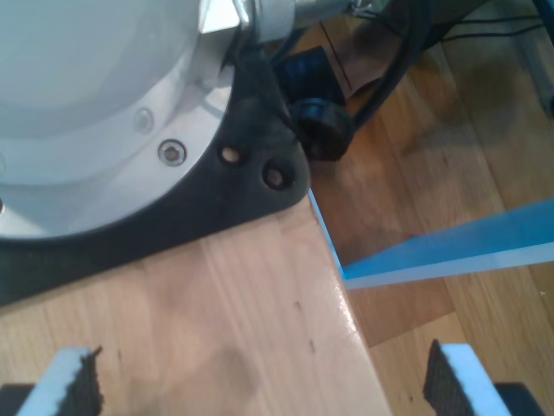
- the spot at (425, 402) z-depth (millimeters): 1127
- the spot at (316, 245) z-depth (millimeters): 199
- the spot at (434, 161) z-depth (millimeters): 1245
- the spot at (232, 90) z-depth (millimeters): 175
